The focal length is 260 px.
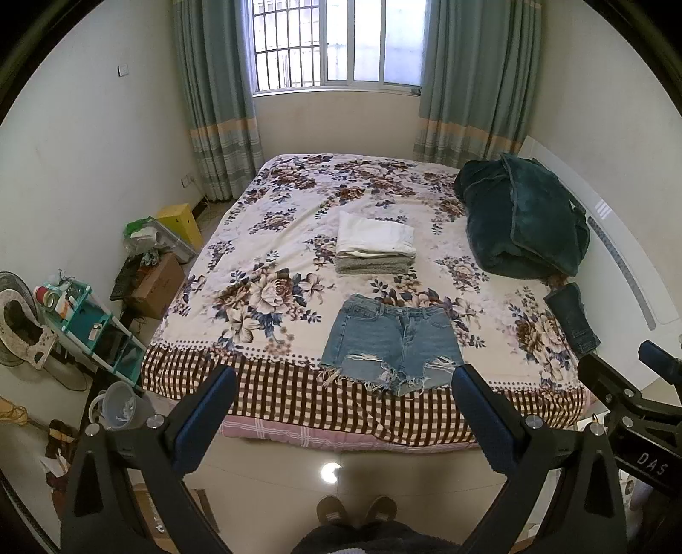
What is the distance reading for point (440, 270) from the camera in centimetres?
104.3

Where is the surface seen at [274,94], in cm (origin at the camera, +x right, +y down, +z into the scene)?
(-53.0, -155.4, 161.9)

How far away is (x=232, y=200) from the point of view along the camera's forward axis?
2330 mm

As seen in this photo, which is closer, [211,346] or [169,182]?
[211,346]

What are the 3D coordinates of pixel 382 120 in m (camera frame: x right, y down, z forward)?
(0.322, -1.297, 1.705)

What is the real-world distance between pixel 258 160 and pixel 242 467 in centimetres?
222.6

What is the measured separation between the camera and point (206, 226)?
2.105m

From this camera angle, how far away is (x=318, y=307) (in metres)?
0.914

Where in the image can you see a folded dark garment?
(572,319)

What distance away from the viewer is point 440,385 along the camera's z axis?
2.350 feet

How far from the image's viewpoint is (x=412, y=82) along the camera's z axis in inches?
60.42

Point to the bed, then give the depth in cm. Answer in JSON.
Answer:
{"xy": [264, 255], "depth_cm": 108.7}

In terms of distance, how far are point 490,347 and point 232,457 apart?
1.176 meters

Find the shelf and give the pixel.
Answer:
[92,323]

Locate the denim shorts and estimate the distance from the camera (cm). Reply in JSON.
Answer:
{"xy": [389, 340], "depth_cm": 81.9}

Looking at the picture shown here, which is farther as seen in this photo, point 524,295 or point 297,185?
point 297,185

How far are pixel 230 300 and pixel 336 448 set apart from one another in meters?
0.650

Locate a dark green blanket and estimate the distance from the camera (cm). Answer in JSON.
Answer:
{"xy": [519, 221], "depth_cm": 88.2}

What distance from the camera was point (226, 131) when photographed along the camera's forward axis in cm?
177.8

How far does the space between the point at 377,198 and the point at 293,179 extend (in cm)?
56.9

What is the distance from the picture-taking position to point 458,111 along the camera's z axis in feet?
4.764

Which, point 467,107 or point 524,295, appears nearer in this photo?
point 524,295
